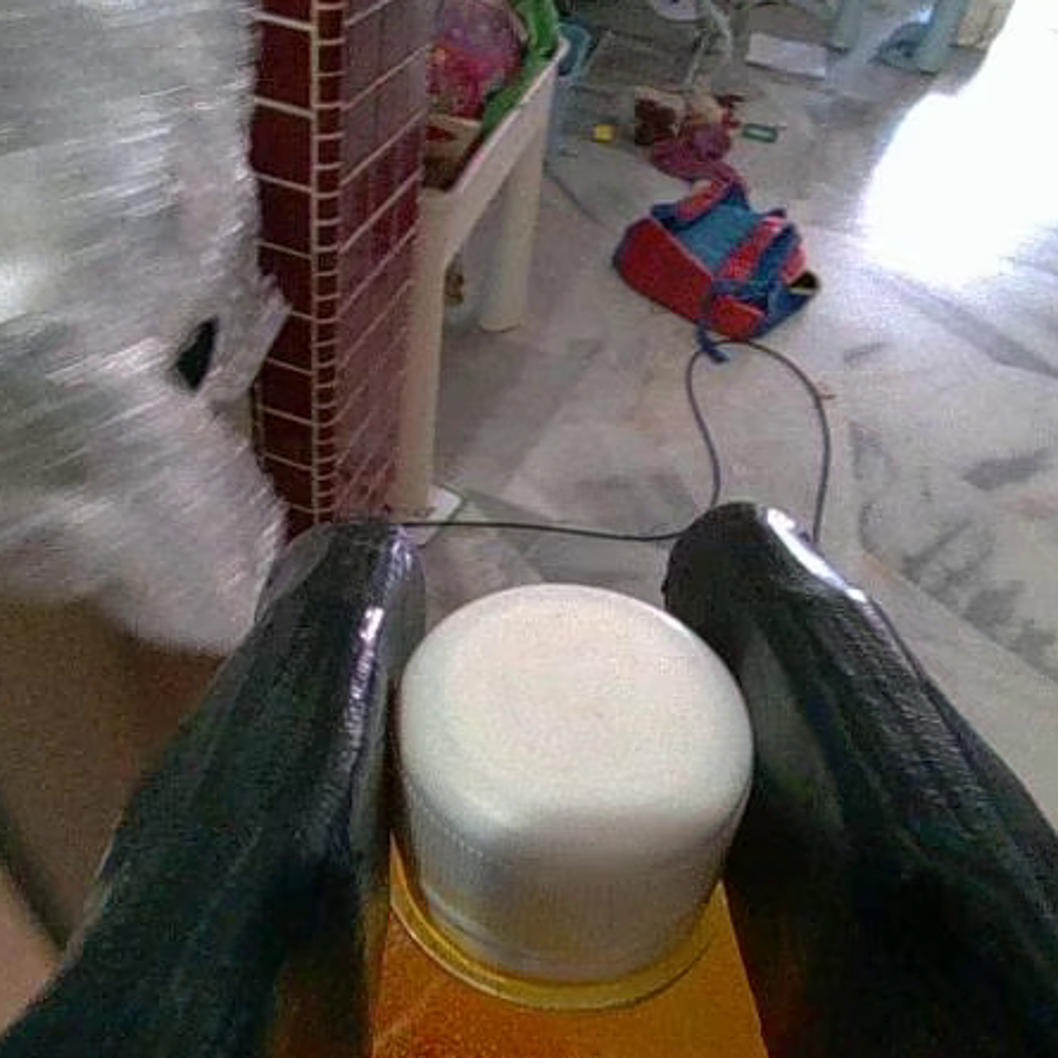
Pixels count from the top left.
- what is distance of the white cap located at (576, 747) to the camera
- Its depth is about 0.07 meters.
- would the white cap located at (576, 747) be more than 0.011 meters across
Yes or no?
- yes
